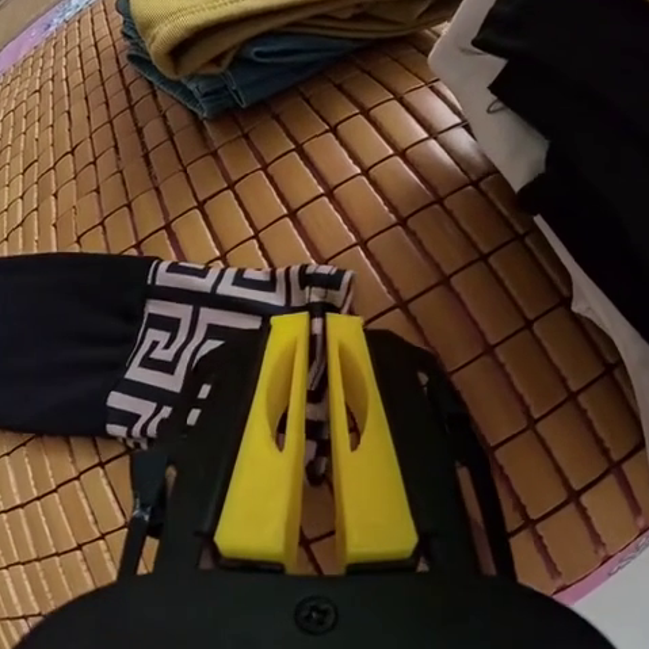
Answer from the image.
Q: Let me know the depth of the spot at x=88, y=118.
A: ~318 millimeters.
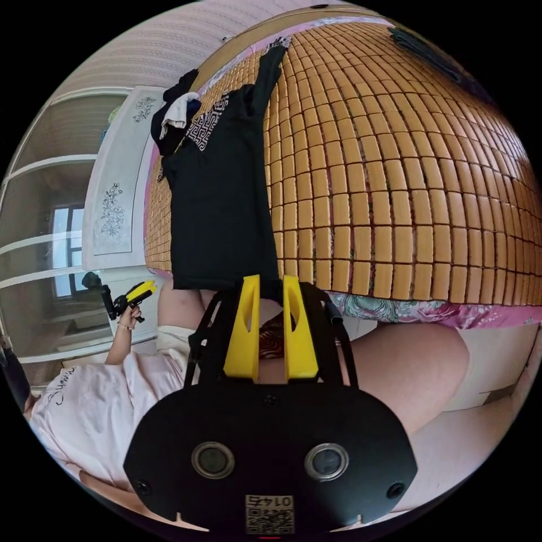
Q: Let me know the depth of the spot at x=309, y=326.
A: ~78 millimeters.
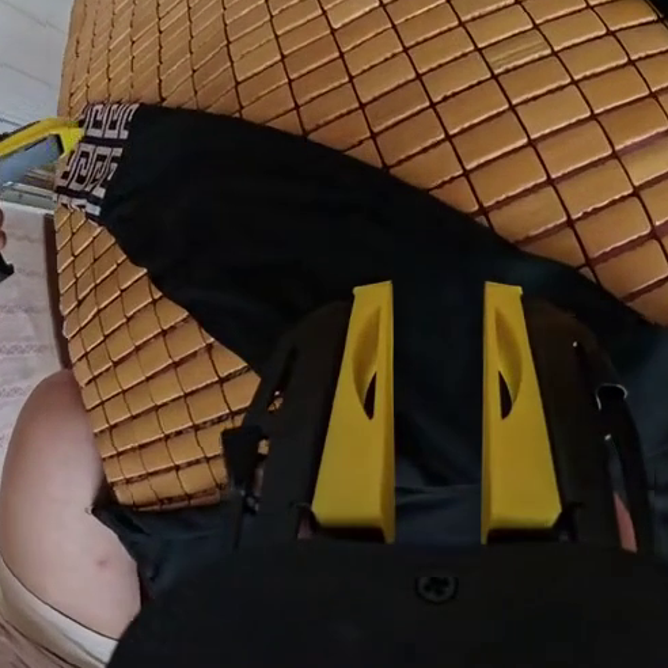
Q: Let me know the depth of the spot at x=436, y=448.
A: ~190 millimeters.
